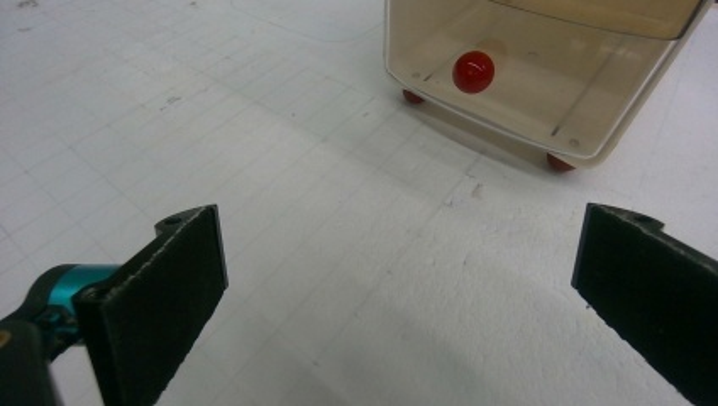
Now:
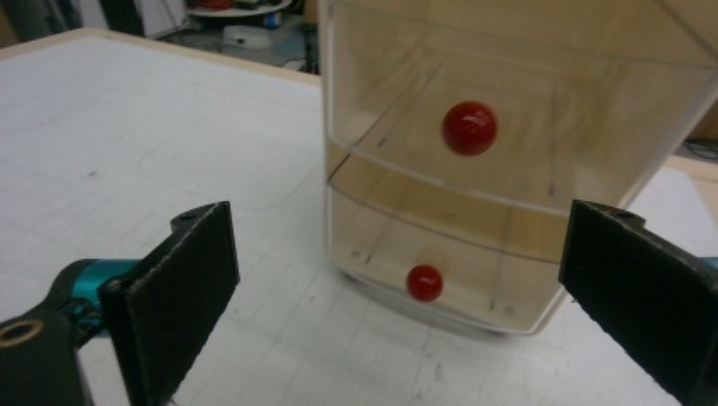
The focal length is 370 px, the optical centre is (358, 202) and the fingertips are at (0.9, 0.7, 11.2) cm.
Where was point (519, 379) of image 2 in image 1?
[566, 213]
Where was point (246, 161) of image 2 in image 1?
[329, 3]
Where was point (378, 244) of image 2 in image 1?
[440, 68]
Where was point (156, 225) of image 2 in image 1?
[238, 46]
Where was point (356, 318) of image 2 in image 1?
[404, 136]
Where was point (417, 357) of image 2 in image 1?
[458, 175]
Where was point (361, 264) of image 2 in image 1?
[419, 81]
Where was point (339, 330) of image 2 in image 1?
[385, 142]
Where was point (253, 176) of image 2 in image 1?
[333, 15]
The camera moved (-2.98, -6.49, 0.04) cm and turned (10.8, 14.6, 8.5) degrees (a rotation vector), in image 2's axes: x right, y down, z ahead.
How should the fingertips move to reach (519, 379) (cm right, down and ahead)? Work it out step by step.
Match in image 1: (566, 213)
Lens distortion: small
Corrected for the turn = (566, 213) rotated by (-10.8, -14.6, -8.5) degrees = (462, 257)
Disparity in y = 257 - 379 = -122 px
Pixels from centre = 257 - 202 = 55 px
Depth = (focal length · move down - pixels from centre · move ahead) / disparity = (370 · (-6.49) - 55 · 0.04) / (-122) = (-2401.3 - 2.2) / (-122) = -2403.5 / (-122) = 19.7 cm
Right of the camera ≈ 8.6 cm
Down from the camera ≈ 9.6 cm
From the fingertips = (right, down, depth) - fingertips = (8.6, 9.6, 19.7) - (0.9, 0.7, 11.2) = (7.7, 8.9, 8.5) cm
Is that point where the fingertips would close? no
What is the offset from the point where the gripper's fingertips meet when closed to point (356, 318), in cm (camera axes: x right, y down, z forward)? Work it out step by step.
Match in image 1: (404, 136)
Lens distortion: small
Corrected for the turn = (404, 136) rotated by (-10.8, -14.6, -8.5) degrees = (304, 207)
Disparity in y = 207 - 318 = -111 px
Pixels from centre = 207 - 202 = 5 px
Depth = (focal length · move down - pixels from centre · move ahead) / disparity = (370 · (-6.49) - 5 · 0.04) / (-111) = (-2401.3 - 0.2) / (-111) = -2401.5 / (-111) = 21.6 cm
Right of the camera = (x - centre x) · depth / focal length = (356 - 358) · 21.6 / 370 = -0.1 cm
Down from the camera = (y - centre y) · depth / focal length = (318 - 202) · 21.6 / 370 = 6.8 cm
From the fingertips = (right, down, depth) - fingertips = (-0.1, 6.8, 21.6) - (0.9, 0.7, 11.2) = (-1.0, 6.1, 10.4) cm
Is that point where the fingertips would close? no
